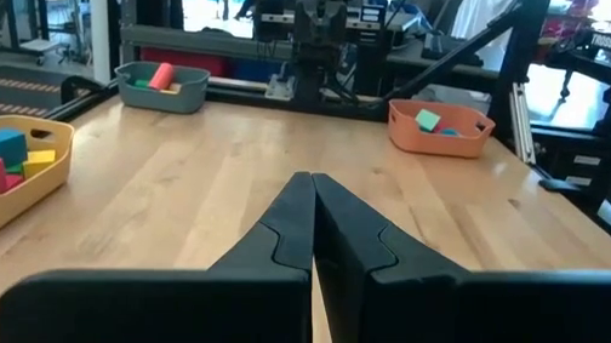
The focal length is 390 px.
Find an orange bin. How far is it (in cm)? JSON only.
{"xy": [466, 119], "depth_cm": 68.4}
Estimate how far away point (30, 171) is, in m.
0.408
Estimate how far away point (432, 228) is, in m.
0.430
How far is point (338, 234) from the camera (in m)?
0.073
